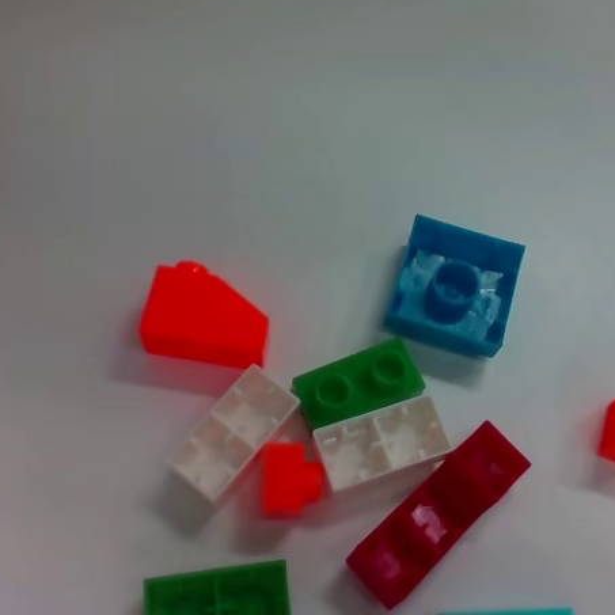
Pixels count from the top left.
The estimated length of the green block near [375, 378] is 30 mm.
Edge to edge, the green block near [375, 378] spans 15 mm.
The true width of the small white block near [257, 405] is 15 mm.
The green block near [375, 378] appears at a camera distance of 203 mm.
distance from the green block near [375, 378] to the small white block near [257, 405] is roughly 29 mm
